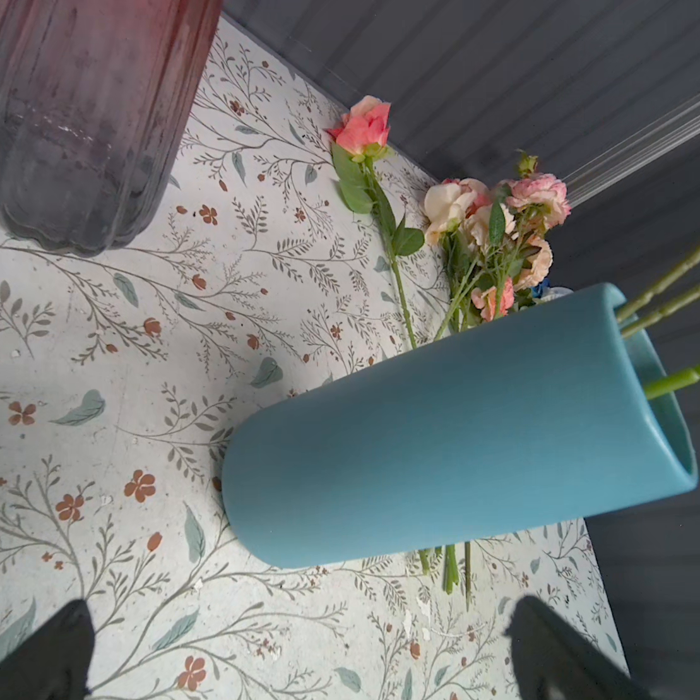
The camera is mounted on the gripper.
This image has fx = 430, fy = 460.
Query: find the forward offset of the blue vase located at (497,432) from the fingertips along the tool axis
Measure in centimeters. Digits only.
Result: 5.9
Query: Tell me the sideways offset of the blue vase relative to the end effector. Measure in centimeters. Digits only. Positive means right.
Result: 6.7
